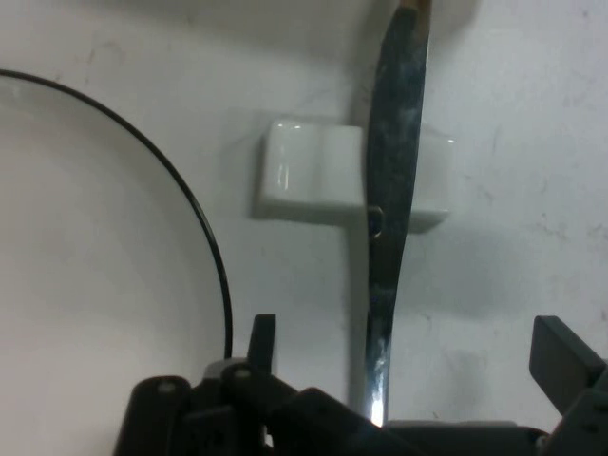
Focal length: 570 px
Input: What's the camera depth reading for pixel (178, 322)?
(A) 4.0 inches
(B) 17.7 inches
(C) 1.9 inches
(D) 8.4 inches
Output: D
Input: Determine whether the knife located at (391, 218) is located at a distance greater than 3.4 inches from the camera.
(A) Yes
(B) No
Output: A
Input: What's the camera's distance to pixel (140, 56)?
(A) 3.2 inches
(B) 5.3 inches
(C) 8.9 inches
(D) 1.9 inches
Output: C
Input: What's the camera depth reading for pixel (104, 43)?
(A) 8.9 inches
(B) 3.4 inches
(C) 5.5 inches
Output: A
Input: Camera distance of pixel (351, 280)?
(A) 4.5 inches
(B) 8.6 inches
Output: B
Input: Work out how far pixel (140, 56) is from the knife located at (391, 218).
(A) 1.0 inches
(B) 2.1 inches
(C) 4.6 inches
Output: C
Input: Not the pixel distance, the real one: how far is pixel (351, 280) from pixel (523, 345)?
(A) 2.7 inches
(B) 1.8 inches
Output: A
